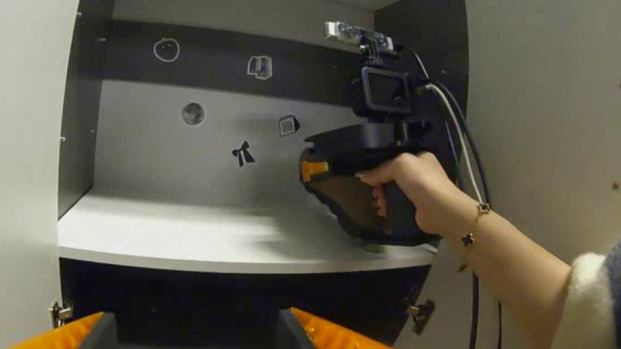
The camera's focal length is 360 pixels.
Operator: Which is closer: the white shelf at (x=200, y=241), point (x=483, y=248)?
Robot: point (x=483, y=248)
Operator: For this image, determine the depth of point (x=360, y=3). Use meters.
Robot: ~0.62 meters
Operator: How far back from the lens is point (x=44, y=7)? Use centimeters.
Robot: ~17 centimeters
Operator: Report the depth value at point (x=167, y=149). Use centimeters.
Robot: ~55 centimeters
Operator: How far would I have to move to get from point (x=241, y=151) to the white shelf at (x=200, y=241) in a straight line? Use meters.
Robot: ~0.26 meters
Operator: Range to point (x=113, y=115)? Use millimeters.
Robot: ~508 millimeters
